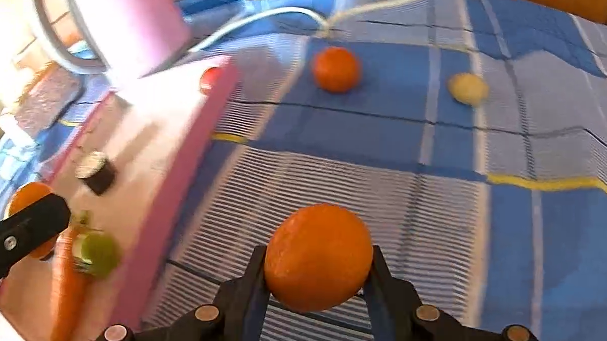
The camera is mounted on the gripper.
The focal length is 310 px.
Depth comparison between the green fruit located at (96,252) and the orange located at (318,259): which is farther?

It would be the green fruit.

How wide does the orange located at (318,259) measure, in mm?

It measures about 36mm.

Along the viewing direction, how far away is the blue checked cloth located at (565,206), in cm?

Roughly 14.8cm from the viewpoint.

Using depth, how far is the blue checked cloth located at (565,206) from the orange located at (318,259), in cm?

That's roughly 16.6cm.

